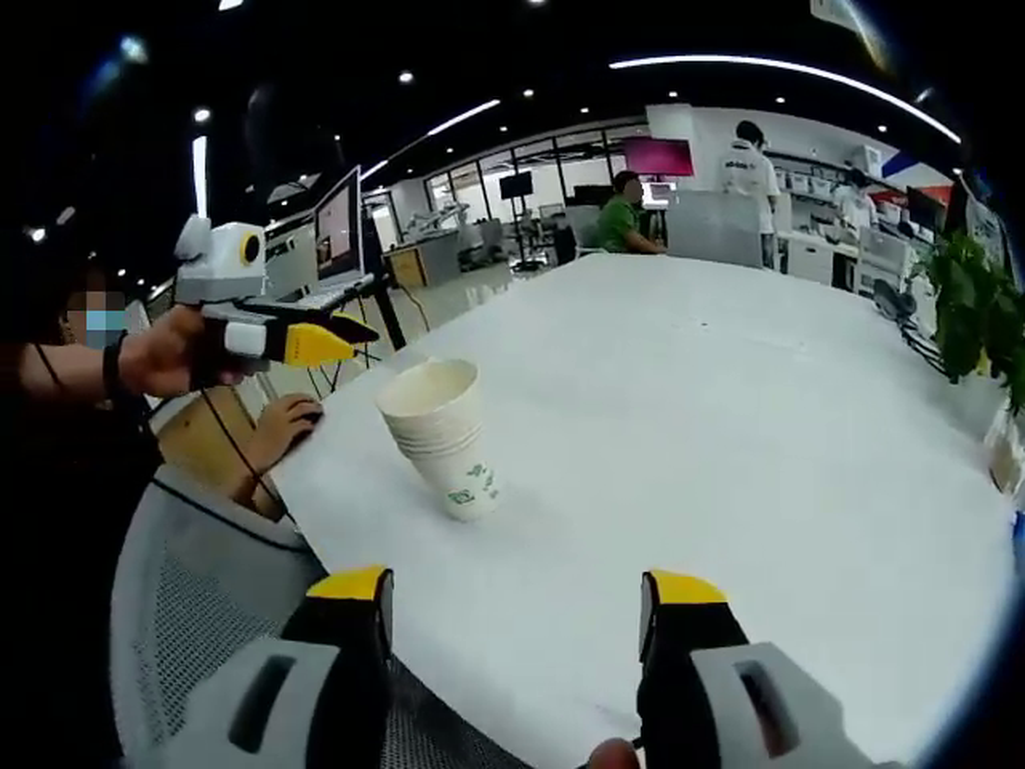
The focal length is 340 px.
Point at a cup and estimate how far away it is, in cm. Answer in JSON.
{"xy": [439, 441], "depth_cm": 21.3}
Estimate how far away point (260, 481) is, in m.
0.356
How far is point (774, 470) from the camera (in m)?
0.235
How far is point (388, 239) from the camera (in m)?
5.245
